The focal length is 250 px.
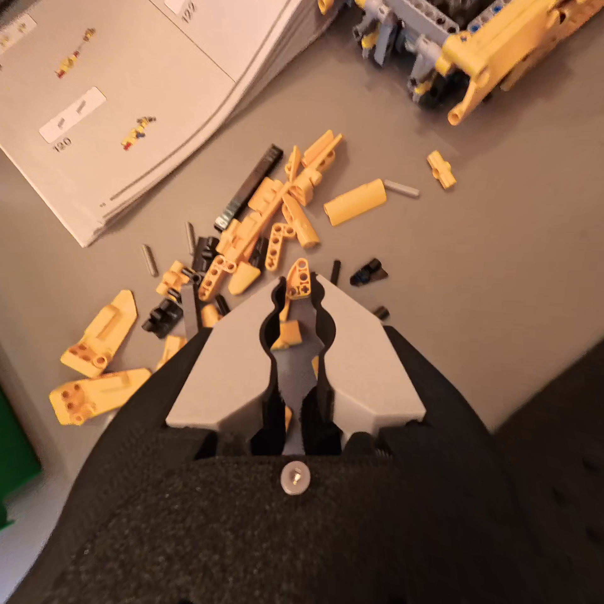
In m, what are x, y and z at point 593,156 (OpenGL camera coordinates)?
(0.188, 0.094, -0.163)

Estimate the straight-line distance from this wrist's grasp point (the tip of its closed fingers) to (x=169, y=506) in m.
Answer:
0.121

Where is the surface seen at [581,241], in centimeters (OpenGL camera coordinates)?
(17.4, 3.8, -15.8)

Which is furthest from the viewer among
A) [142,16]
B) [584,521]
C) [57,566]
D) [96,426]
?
[142,16]

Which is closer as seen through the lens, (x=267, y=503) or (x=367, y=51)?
(x=267, y=503)

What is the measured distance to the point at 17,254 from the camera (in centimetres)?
18.4

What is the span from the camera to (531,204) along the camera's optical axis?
0.163m

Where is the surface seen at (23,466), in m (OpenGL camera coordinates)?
(-0.171, -0.101, -0.156)

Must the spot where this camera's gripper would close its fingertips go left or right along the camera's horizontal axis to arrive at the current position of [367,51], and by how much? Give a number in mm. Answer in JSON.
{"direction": "right", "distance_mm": 44}

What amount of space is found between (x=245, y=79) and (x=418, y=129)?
0.405ft

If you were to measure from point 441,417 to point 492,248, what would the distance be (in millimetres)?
144

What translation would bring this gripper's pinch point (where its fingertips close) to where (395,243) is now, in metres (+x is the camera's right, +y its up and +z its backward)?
(0.061, 0.024, -0.014)

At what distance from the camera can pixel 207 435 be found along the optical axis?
61 millimetres

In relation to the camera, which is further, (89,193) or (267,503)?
(89,193)

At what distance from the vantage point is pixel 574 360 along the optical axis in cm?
15.1

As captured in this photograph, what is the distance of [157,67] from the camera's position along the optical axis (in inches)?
7.46

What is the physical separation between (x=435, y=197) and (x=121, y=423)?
197 mm

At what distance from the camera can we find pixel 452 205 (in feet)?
0.547

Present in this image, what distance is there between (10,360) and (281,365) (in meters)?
0.188

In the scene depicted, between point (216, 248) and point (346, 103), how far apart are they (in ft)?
0.454

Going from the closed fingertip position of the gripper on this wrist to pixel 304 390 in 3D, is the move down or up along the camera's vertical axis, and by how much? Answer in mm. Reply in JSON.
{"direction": "down", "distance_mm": 70}

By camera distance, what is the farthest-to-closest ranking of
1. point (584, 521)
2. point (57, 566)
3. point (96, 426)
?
point (96, 426) > point (584, 521) > point (57, 566)

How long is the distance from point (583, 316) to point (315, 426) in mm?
175

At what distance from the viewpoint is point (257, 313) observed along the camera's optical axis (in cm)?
10.2

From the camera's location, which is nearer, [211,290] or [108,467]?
[108,467]

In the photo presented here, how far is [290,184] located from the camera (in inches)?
6.50

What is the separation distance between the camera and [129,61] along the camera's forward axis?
0.630 ft
